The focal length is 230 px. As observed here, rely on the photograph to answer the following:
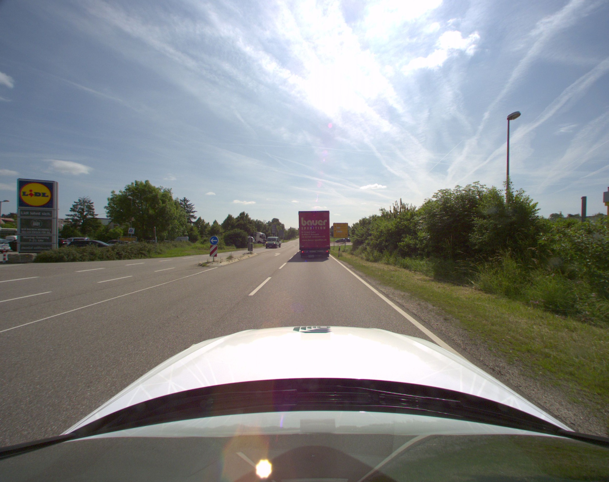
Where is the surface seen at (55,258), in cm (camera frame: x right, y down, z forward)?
(-1783, 131, 1603)

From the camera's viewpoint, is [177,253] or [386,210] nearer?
[177,253]

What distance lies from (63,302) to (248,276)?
5.44m

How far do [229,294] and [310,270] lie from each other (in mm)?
5713

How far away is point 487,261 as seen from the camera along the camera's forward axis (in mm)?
7872

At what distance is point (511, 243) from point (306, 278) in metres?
6.93

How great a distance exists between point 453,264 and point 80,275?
1655 cm

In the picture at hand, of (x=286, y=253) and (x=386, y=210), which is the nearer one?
(x=286, y=253)

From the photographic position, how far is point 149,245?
22.5 m

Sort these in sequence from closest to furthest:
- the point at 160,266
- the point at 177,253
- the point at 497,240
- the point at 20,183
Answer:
the point at 497,240 < the point at 160,266 < the point at 20,183 < the point at 177,253

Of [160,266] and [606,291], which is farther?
[160,266]

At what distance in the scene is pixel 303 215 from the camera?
1862cm

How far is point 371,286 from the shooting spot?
7.36m

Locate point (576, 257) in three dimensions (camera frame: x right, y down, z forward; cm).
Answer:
(602, 40, 512)

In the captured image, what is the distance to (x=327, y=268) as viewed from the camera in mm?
12072

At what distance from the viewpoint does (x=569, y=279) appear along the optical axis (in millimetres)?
5249

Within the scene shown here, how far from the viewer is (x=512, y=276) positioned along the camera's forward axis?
6389 millimetres

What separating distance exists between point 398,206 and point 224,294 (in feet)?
94.7

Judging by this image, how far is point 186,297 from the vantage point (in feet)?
20.2

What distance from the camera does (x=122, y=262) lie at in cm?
1655

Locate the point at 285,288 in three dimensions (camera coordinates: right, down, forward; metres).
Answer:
(-0.74, 1.53, 7.18)

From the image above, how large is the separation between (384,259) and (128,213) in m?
26.5

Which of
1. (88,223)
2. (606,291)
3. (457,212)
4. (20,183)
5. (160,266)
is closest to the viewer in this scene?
(606,291)
